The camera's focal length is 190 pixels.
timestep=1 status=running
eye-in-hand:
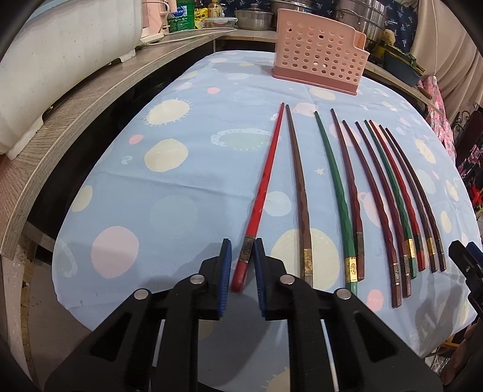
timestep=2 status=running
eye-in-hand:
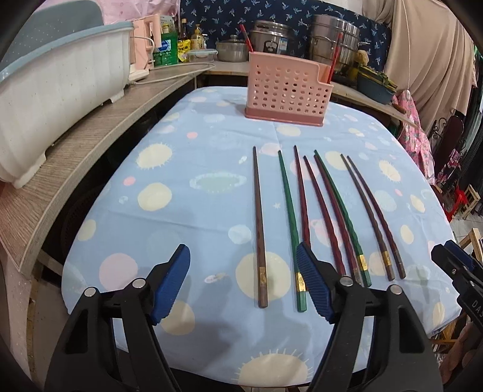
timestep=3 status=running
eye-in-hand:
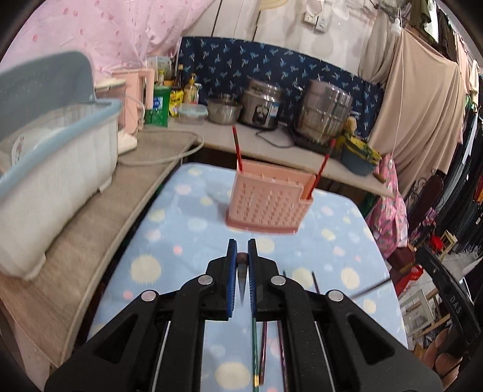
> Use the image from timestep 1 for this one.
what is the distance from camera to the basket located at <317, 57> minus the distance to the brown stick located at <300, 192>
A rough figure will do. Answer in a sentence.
The basket located at <317, 57> is farther by 0.10 m.
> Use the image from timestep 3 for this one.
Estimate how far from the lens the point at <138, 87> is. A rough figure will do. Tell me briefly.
Roughly 0.49 m.
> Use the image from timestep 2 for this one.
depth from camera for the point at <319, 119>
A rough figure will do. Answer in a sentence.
That's 0.38 m.
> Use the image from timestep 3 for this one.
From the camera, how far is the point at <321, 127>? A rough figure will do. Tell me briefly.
Around 0.82 m.
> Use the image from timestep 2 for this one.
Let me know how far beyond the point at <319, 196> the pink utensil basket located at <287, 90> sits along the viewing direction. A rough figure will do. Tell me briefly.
by 0.09 m
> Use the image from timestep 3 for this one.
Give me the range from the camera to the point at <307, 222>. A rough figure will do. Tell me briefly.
Looks like 0.50 m.
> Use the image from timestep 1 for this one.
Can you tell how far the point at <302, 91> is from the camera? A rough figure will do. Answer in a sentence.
The depth is 0.27 m.
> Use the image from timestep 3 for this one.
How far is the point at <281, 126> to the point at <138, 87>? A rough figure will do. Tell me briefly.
About 0.92 m, straight-line.
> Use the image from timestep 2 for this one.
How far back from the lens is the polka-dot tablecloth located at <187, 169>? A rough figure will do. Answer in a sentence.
I'd say 0.26 m.
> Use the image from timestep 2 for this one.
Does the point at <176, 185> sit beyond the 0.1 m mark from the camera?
yep
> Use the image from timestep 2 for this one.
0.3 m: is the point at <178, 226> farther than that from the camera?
nope
